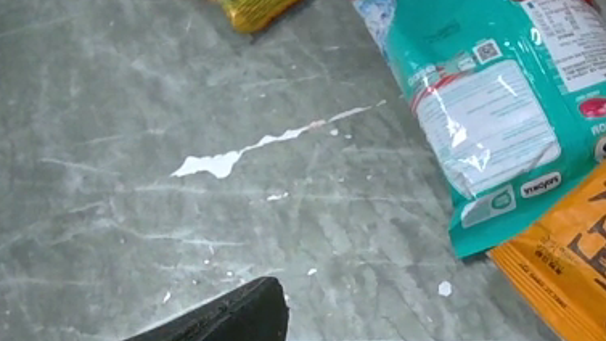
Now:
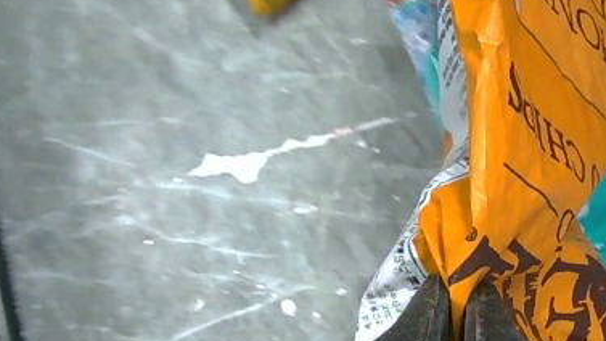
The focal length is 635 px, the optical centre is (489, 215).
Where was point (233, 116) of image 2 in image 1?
[213, 122]
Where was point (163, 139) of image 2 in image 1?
[147, 148]
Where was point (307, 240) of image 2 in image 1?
[279, 224]
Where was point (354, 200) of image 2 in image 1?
[326, 182]
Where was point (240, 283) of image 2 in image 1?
[209, 272]
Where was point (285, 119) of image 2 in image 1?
[261, 119]
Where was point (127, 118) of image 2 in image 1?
[117, 134]
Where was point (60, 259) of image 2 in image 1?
[37, 265]
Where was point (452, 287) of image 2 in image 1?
moved
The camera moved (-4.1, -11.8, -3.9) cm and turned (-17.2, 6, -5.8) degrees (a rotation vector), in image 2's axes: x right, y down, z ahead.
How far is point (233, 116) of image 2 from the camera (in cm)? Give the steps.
Same point in image 1: (213, 122)
Lens distortion: small
Corrected for the turn = (213, 122) rotated by (17.2, -6, 5.8) degrees = (118, -138)
Shift in y = -138 - 116 = -254 px
Pixels from centre = -138 - 215 = -353 px
Depth = (focal length × move down - pixels from centre × move ahead) / shift = (635 × (-11.8) - (-353) × (-3.9)) / (-254) = (-7493 - 1376.7) / (-254) = -8869.7 / (-254) = 34.9 cm
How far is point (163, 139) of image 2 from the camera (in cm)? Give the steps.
Same point in image 1: (147, 148)
Lens distortion: small
Corrected for the turn = (147, 148) rotated by (17.2, -6, 5.8) degrees = (38, -115)
Shift in y = -115 - 139 = -254 px
Pixels from centre = -115 - 215 = -330 px
Depth = (focal length × move down - pixels from centre × move ahead) / shift = (635 × (-11.8) - (-330) × (-3.9)) / (-254) = (-7493 - 1287) / (-254) = -8780 / (-254) = 34.6 cm
